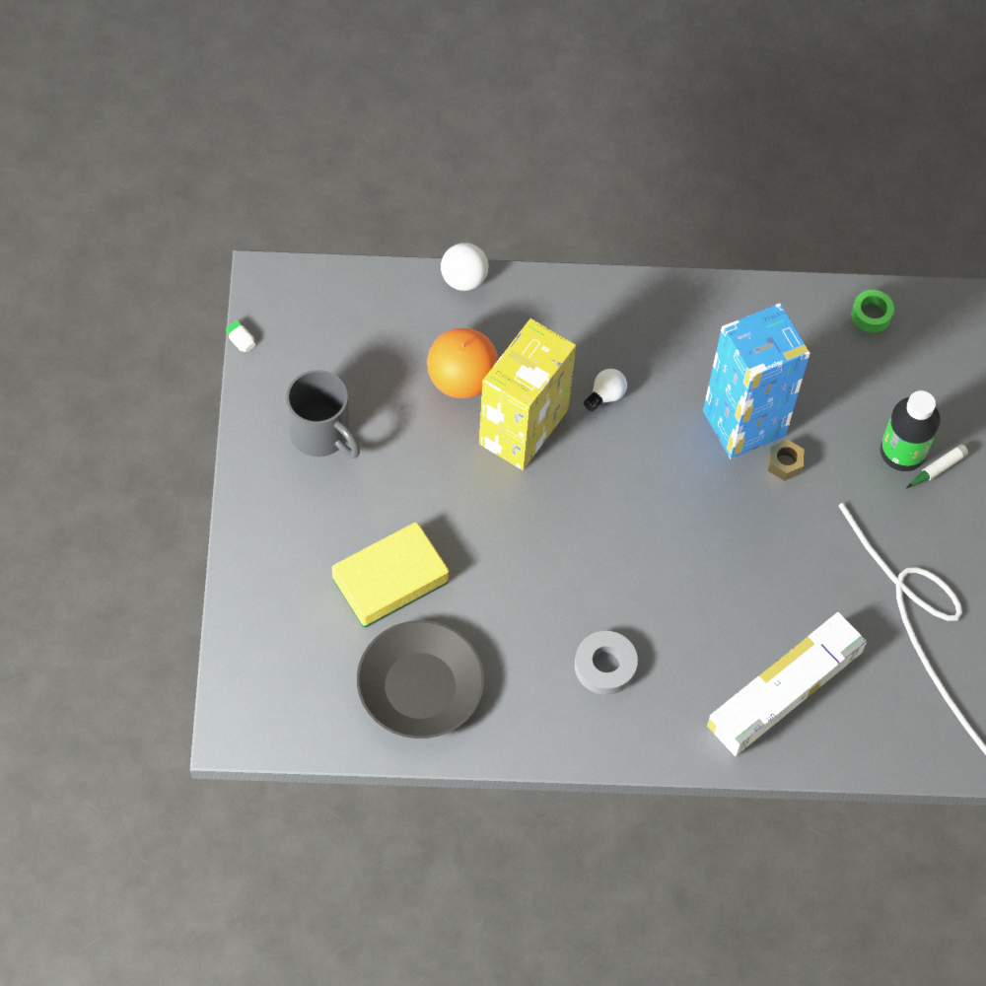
(1) In the actual world, the sponge at (390, 575) is how far from the mug at (319, 415) in m?
Solution: roughly 0.24 metres
(2) In the actual world, the spot at (447, 344) is how far from the nut at (786, 451) in m?
Solution: roughly 0.41 metres
(3) In the actual world, the spot at (547, 387) is how far from the spot at (837, 498) in m?
Solution: roughly 0.38 metres
